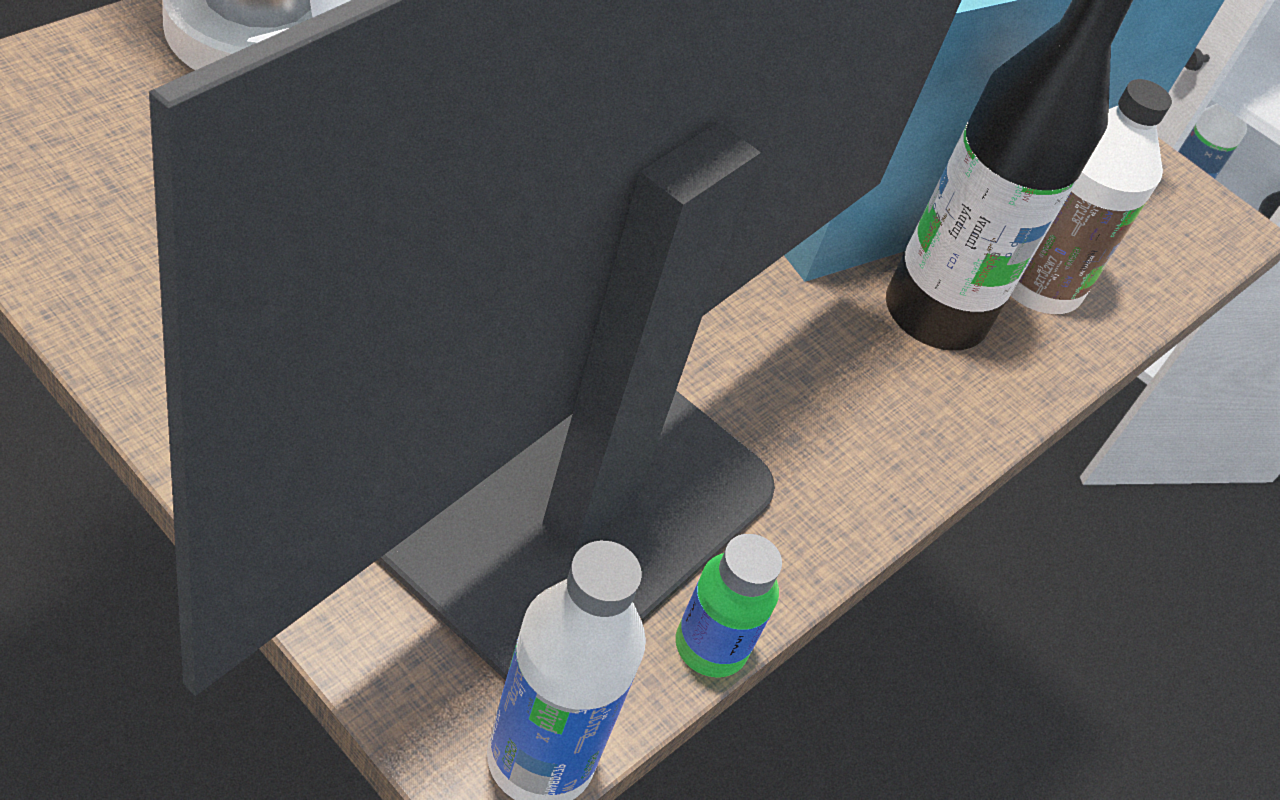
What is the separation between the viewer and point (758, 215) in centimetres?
79.8

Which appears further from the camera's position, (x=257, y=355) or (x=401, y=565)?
(x=401, y=565)

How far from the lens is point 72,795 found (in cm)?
159.8

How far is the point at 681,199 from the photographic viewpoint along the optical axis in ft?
2.075

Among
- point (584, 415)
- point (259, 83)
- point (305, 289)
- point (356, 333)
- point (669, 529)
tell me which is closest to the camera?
point (259, 83)

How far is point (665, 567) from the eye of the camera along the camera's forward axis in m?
0.841

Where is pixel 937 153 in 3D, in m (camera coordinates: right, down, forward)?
(0.197, -0.163, 0.985)

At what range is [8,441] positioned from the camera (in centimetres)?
185.5

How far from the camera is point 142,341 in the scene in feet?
2.876

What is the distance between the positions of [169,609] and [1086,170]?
4.013 feet

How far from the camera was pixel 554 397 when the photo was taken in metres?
0.736

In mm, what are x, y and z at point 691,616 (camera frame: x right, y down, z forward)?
(27, 115, 794)

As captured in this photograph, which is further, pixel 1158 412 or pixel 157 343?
pixel 1158 412

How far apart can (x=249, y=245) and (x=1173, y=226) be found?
2.881 ft

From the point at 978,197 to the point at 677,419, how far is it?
0.230m

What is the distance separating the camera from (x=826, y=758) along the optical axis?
5.951ft

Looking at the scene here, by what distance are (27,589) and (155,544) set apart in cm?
15.2
